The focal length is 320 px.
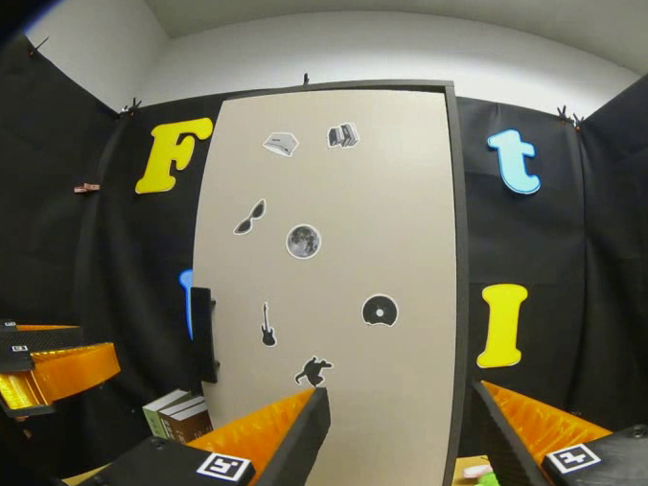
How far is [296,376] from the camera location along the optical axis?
1.118 feet

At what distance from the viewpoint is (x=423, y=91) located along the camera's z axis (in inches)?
15.30

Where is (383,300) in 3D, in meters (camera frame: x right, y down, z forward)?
(0.067, 0.075, 0.340)

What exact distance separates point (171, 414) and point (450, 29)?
189.7 cm

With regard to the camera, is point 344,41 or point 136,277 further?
point 344,41

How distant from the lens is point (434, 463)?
290 millimetres

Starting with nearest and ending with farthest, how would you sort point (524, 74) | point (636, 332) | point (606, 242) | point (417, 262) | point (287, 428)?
1. point (287, 428)
2. point (417, 262)
3. point (636, 332)
4. point (606, 242)
5. point (524, 74)

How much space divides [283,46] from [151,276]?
117.4 centimetres

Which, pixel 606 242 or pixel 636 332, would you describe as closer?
pixel 636 332

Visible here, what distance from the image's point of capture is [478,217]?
0.817m

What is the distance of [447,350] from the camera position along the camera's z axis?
1.039ft

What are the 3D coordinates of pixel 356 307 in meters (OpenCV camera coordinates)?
(0.035, 0.084, 0.344)

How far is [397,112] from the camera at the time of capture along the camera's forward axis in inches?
14.97

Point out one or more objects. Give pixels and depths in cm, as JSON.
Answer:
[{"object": "pale cabinet door", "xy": [338, 301], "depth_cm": 34.9}]

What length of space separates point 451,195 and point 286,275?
0.230 m

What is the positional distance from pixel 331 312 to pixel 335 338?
0.036 m

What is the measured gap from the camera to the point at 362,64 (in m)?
1.051

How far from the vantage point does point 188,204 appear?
29.98 inches
